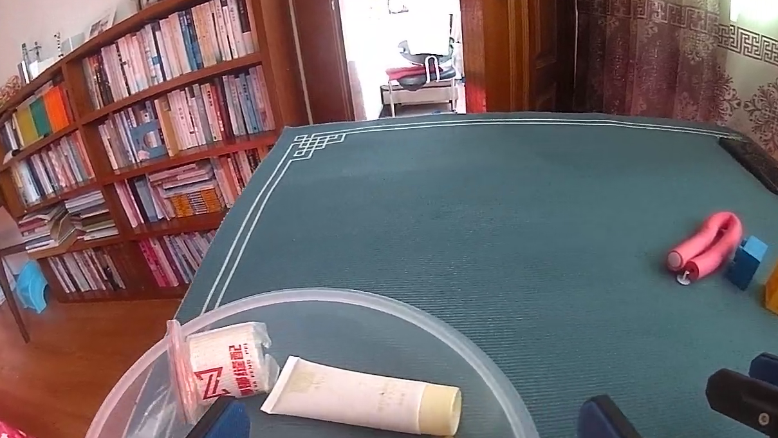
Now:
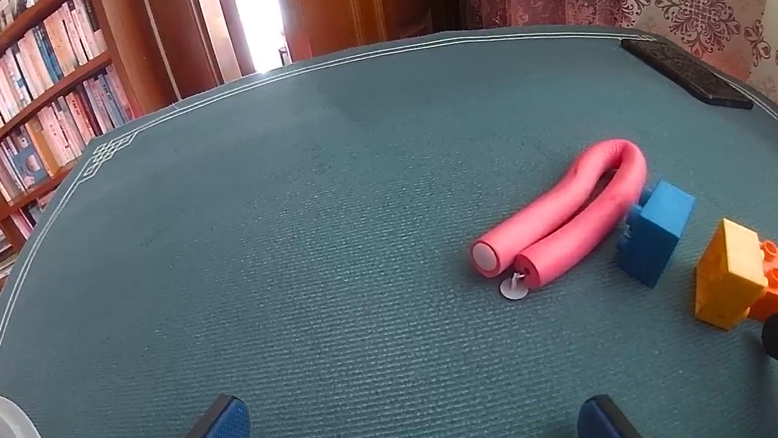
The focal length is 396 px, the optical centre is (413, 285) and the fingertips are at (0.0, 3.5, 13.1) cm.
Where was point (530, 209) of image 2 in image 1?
[691, 240]
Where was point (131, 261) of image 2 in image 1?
[415, 229]
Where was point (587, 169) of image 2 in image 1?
[713, 225]
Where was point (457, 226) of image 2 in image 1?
[648, 245]
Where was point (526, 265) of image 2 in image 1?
[692, 266]
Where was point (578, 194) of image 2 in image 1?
[711, 237]
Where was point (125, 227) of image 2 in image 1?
[391, 204]
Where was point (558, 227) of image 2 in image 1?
[704, 251]
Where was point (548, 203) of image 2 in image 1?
[699, 238]
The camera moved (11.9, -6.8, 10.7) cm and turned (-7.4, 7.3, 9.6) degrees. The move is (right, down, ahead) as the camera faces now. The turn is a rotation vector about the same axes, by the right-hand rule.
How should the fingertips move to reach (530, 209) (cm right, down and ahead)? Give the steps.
In image 1: (691, 240)
Lens distortion: too large to triangulate
Depth by eye: about 15.7 cm
Right of the camera: about 4.8 cm
Down from the camera: about -3.1 cm
From the fingertips = (right, down, depth) - fingertips = (4.8, -3.1, 15.7) - (0.0, 3.5, 13.1) = (4.8, -6.6, 2.6) cm
Is that point where the fingertips would close? no
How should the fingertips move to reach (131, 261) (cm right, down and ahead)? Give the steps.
In image 1: (415, 229)
Lens distortion: too large to triangulate
Depth by eye: about 19.5 cm
Right of the camera: about -17.1 cm
Down from the camera: about -1.5 cm
From the fingertips = (right, down, depth) - fingertips = (-17.1, -1.5, 19.5) - (0.0, 3.5, 13.1) = (-17.1, -5.0, 6.4) cm
Is that point where the fingertips would close? no
